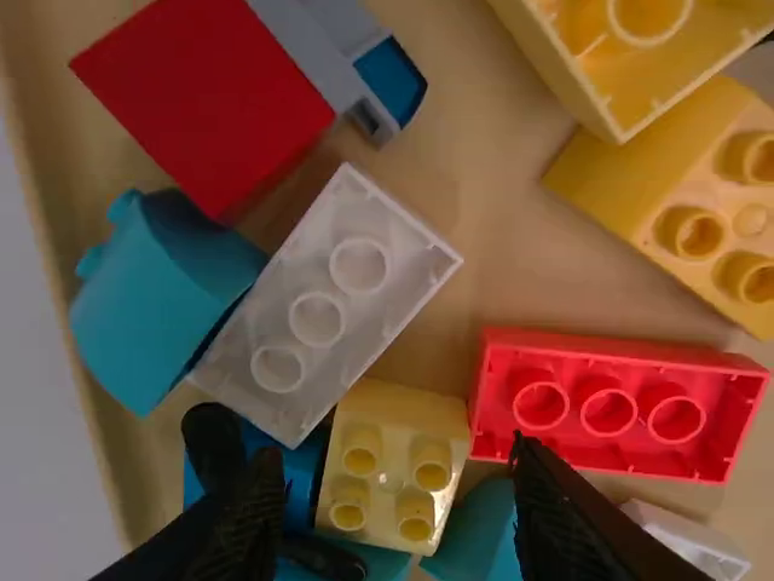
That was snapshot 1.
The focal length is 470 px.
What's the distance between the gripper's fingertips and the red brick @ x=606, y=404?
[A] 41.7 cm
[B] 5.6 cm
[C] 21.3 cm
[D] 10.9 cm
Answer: B
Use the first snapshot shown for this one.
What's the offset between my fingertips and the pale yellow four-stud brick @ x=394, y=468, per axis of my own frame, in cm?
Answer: left: 0.1 cm / down: 1.5 cm / forward: 1.4 cm
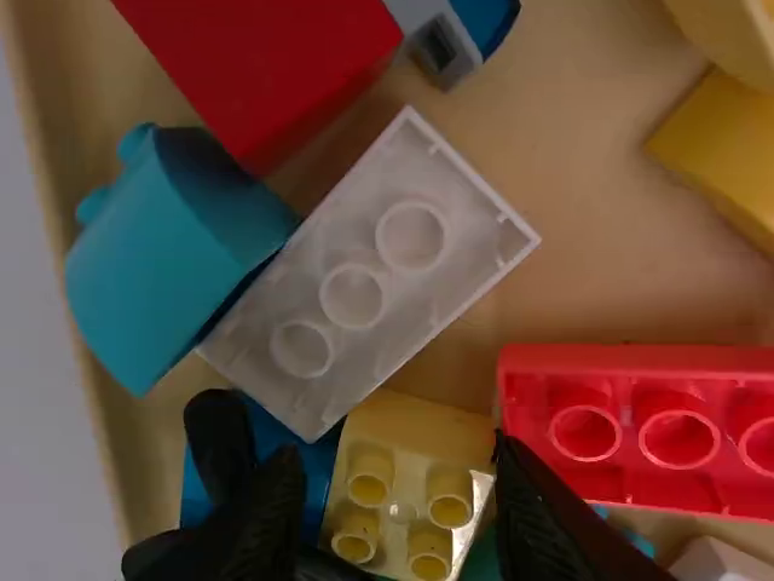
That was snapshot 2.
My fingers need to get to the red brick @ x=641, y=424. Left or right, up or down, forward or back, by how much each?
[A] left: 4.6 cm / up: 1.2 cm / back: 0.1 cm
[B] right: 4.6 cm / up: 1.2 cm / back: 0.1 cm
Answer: B
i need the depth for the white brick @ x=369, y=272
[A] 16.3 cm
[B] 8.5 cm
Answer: B
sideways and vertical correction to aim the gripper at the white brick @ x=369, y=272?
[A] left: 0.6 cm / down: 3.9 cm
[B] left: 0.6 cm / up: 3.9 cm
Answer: B
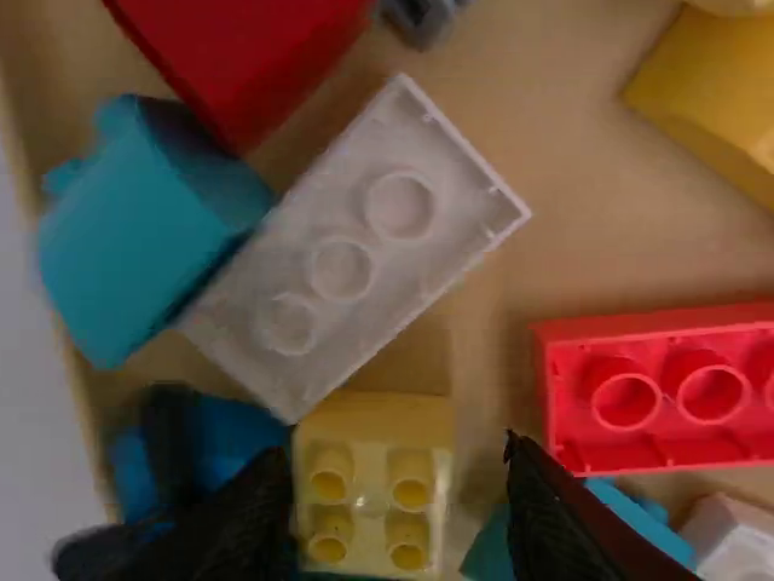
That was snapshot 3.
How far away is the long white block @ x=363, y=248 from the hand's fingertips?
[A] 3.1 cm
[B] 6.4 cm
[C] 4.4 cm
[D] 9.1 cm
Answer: C
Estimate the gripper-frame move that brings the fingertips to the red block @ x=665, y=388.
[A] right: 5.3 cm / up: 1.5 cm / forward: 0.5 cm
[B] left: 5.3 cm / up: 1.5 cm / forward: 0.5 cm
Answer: A
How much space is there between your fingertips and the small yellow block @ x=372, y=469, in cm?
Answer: 0.9 cm
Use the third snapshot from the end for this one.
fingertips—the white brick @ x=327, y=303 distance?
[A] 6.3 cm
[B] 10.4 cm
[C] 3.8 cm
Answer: C
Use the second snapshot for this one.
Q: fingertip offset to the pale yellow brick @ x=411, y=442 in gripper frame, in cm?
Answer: right: 0.2 cm / up: 0.4 cm / forward: 0.2 cm
